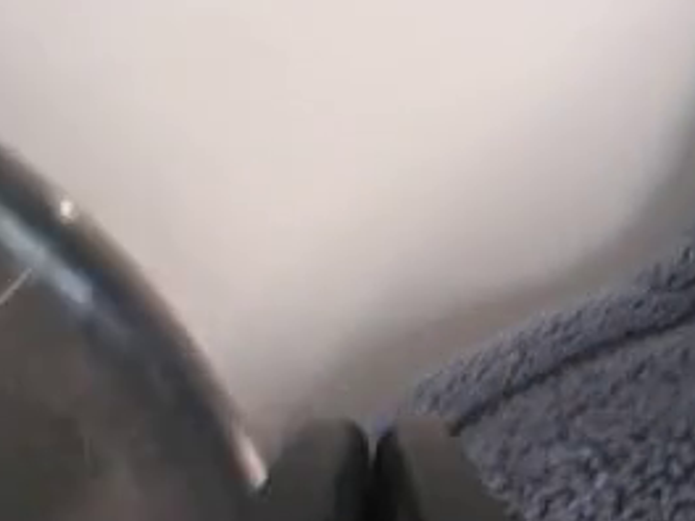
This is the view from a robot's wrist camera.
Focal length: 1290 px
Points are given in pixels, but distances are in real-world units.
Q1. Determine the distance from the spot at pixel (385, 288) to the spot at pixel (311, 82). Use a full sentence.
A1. Measured in 3D, the distance from the spot at pixel (385, 288) to the spot at pixel (311, 82) is 38 mm.

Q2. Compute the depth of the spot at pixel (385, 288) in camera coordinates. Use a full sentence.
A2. The estimated depth of the spot at pixel (385, 288) from the camera is 223 mm.

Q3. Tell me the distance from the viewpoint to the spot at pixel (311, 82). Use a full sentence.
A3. The spot at pixel (311, 82) lies at roughly 222 mm from the camera.

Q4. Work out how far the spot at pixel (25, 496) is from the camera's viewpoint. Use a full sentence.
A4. The camera is separated from the spot at pixel (25, 496) by 231 mm.

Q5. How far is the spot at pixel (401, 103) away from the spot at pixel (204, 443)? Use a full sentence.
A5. In the real scene, the spot at pixel (401, 103) and the spot at pixel (204, 443) are separated by 67 mm, point to point.

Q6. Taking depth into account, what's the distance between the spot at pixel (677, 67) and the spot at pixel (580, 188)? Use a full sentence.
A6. The actual distance between the spot at pixel (677, 67) and the spot at pixel (580, 188) is close to 26 mm.

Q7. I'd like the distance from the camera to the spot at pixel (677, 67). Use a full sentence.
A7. The camera sees the spot at pixel (677, 67) at a depth of 215 mm.

